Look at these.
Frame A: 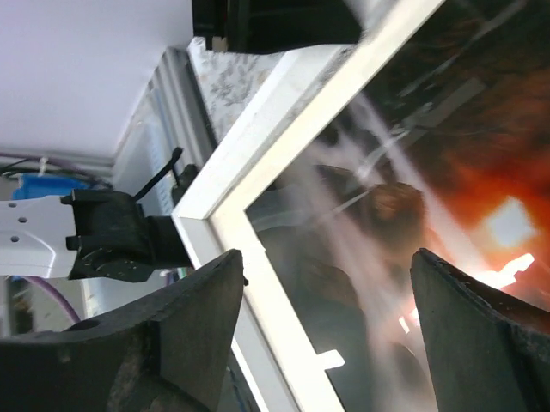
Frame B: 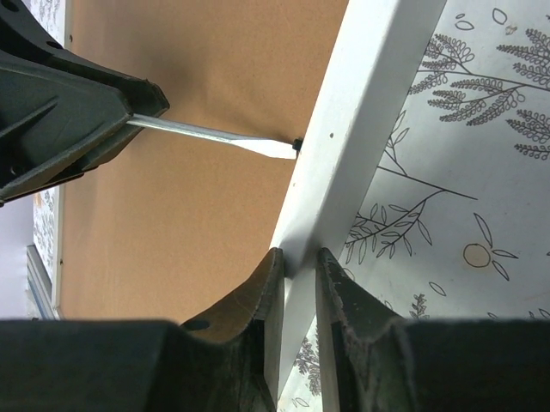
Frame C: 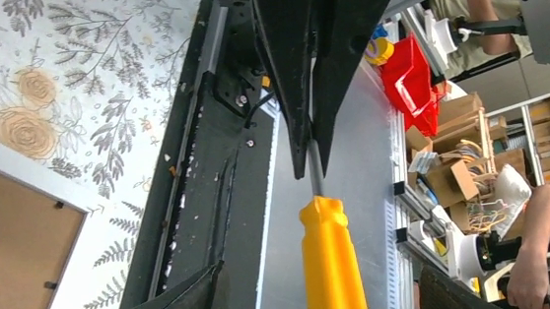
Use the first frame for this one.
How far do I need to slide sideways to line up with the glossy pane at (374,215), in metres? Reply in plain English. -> The horizontal offset in the image from the tool tip to the glossy pane at (374,215) is 0.031 m to the right.
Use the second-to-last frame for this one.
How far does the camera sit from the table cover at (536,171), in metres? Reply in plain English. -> In camera coordinates, the table cover at (536,171) has a depth of 0.107 m.
